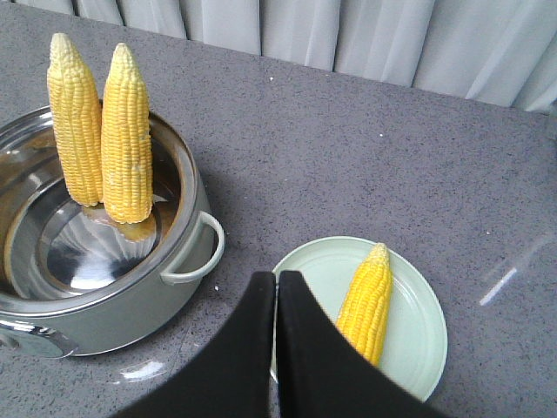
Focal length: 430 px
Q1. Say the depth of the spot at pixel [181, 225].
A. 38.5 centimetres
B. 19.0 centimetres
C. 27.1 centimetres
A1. A.

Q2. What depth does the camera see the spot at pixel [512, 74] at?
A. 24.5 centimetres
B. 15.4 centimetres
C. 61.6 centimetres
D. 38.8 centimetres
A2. C.

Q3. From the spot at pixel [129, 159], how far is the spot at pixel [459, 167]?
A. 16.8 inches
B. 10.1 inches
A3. A.

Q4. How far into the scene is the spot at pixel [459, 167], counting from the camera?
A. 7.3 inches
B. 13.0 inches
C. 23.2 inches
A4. C.

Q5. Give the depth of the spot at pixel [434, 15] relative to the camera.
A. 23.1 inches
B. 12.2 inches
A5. A.

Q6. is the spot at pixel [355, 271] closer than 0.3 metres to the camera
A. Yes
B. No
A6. B.

